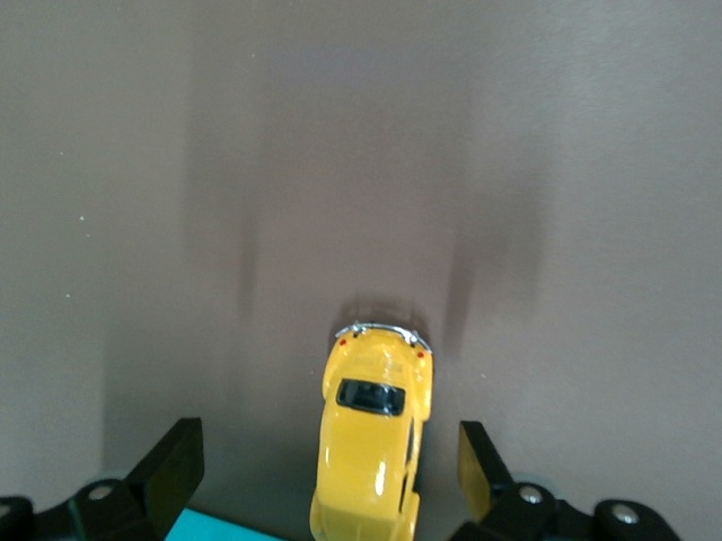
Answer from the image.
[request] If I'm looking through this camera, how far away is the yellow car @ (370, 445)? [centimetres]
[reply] 16.8cm.
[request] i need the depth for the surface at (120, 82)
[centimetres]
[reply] It's roughly 20.1cm from the lens.
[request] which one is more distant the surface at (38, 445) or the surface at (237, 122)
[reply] Farther: the surface at (38, 445)
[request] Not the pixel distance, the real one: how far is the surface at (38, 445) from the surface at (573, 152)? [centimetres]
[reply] Somewhere around 31.2cm.
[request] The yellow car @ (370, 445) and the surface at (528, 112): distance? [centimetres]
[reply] About 14.3cm, straight-line.
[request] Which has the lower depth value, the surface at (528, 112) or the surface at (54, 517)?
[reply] The surface at (54, 517) sits closer.
